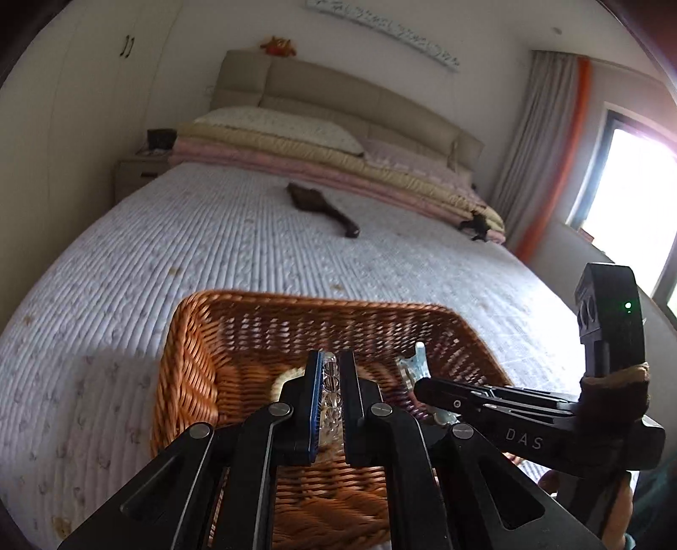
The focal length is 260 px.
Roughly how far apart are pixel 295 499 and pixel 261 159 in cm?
97.4

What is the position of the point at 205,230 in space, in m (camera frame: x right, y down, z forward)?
(-0.216, -0.099, 0.396)

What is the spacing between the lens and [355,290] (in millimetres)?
384

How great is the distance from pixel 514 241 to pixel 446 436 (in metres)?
2.222

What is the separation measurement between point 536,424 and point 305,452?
0.319 ft

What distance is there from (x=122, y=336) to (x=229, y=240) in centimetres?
24.1

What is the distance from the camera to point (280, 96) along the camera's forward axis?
1156 mm

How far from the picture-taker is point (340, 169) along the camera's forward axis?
95.4 cm

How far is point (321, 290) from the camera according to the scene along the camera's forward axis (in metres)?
0.358

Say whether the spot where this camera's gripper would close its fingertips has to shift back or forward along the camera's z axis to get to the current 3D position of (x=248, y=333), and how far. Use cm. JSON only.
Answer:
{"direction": "forward", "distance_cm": 7.9}

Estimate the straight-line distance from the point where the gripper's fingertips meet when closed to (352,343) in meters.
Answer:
0.118

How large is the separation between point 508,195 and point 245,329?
233.6 cm

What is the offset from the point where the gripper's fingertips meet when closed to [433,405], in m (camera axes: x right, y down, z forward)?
(0.070, 0.046, 0.028)

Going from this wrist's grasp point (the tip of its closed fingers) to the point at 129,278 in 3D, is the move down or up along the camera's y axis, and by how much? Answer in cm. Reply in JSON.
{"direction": "up", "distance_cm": 4.8}

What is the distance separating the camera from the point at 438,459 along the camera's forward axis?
0.204 feet

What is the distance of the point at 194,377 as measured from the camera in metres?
0.147

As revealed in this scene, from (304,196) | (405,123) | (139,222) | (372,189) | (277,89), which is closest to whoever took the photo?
(139,222)

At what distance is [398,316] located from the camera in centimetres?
25.7

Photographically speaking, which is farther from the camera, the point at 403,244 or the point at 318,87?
the point at 318,87

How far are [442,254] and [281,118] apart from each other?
84.6cm

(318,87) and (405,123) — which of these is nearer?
(318,87)

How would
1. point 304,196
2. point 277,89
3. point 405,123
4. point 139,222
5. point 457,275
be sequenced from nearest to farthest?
point 139,222
point 457,275
point 304,196
point 277,89
point 405,123

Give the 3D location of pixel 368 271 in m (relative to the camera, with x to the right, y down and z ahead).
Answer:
(0.062, -0.030, 0.448)

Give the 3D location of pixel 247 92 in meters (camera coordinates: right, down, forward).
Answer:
(-0.477, -1.103, 1.095)

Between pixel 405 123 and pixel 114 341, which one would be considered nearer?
pixel 114 341

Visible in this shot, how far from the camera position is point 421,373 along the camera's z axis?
0.201 meters

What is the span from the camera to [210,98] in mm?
1174
